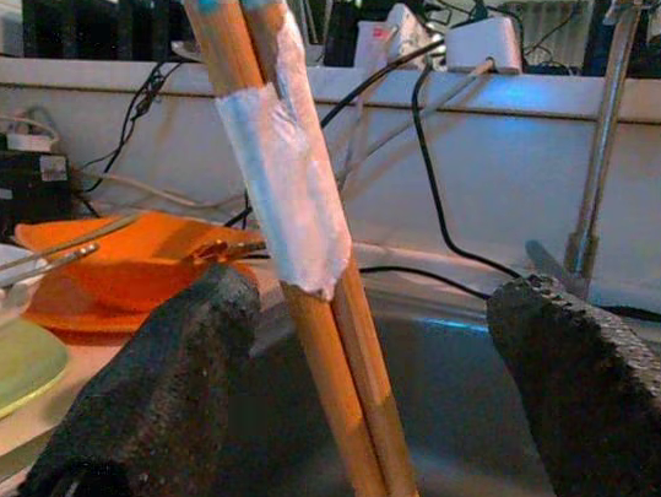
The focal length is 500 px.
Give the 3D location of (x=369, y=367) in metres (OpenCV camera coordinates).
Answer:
(0.007, 0.021, 0.084)

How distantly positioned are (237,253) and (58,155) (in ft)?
1.476

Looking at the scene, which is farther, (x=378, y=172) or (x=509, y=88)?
(x=378, y=172)

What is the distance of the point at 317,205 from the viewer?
2.97 inches

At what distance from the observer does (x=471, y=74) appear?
47.2 centimetres

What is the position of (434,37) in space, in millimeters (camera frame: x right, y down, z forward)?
(124, -252, 578)

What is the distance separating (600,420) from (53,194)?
0.771m

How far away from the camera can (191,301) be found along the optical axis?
8.1 cm

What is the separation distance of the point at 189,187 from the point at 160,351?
2.062 ft

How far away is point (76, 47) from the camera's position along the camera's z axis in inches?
29.80

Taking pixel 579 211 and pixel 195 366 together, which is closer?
pixel 195 366

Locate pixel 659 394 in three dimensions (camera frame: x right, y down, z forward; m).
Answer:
(0.041, 0.018, 0.060)

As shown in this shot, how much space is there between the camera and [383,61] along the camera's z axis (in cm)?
55.7

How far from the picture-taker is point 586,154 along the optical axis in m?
0.473

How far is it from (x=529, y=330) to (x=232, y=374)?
2.13 inches

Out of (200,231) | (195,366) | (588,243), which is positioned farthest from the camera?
(200,231)

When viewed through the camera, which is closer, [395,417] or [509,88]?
[395,417]

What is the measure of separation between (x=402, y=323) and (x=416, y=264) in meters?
0.103

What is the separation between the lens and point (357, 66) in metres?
0.605

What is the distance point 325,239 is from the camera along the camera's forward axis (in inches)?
3.06

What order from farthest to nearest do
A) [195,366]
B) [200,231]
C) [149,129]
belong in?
[149,129], [200,231], [195,366]

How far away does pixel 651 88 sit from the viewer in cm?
43.1

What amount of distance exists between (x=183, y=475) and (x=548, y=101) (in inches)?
19.77
